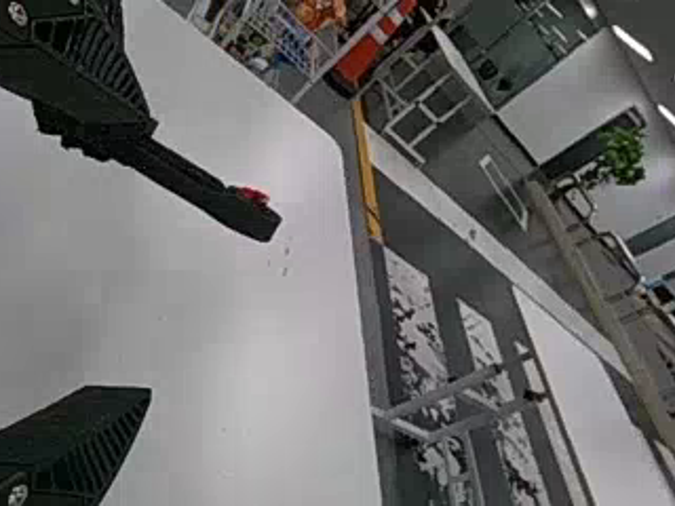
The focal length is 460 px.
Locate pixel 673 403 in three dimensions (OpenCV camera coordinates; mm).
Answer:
(4096, 1841, 5715)

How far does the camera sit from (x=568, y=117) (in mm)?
7740

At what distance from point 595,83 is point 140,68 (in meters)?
8.472

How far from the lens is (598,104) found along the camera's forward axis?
7581mm

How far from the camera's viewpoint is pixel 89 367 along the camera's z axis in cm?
34.1

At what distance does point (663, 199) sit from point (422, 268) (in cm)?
708.2

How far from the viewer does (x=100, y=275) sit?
0.391 m

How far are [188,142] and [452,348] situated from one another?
2238 millimetres

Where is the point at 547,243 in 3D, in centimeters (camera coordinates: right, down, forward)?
(292.2, -13.3, 649.4)

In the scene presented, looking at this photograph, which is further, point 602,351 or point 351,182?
point 602,351

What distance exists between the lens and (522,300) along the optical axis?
51.72 inches

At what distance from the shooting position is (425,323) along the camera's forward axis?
2470 millimetres

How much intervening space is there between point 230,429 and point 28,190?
273 millimetres

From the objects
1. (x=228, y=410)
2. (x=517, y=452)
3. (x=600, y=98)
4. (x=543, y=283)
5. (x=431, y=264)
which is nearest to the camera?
(x=228, y=410)

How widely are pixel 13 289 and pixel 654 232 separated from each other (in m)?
9.596

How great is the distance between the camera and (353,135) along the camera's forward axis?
10.485ft

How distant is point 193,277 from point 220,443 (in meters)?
0.166

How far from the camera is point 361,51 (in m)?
3.261

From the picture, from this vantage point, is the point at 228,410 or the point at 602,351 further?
the point at 602,351

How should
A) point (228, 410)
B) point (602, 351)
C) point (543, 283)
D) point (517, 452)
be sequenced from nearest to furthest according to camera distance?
point (228, 410) → point (517, 452) → point (543, 283) → point (602, 351)

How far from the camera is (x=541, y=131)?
25.954ft

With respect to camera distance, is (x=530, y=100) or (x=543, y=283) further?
(x=530, y=100)

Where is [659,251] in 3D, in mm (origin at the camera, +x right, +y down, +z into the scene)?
(5554, -19, 8086)
